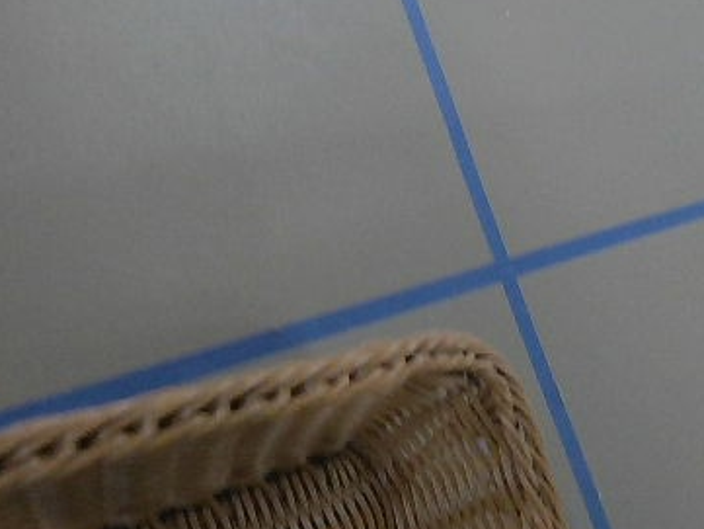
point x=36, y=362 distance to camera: 0.335 metres
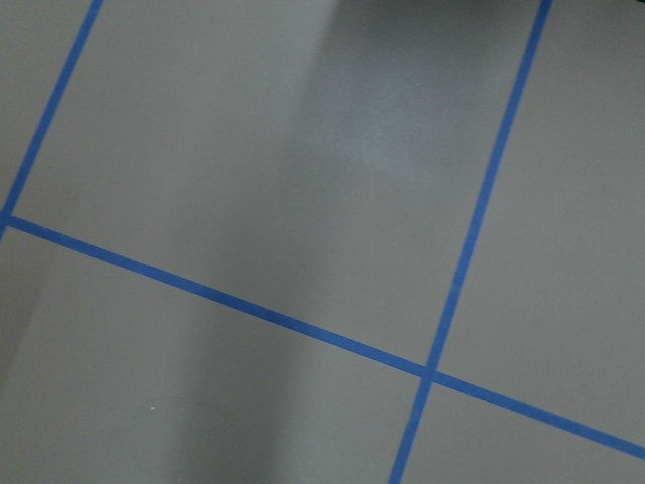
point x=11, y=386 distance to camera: 0.401 metres
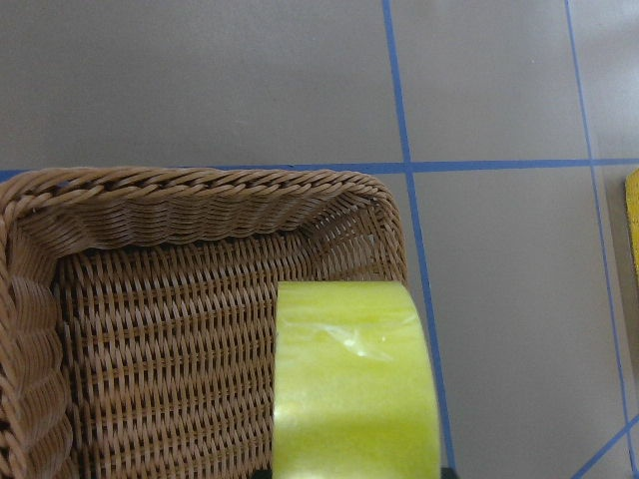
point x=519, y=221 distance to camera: 0.546 metres
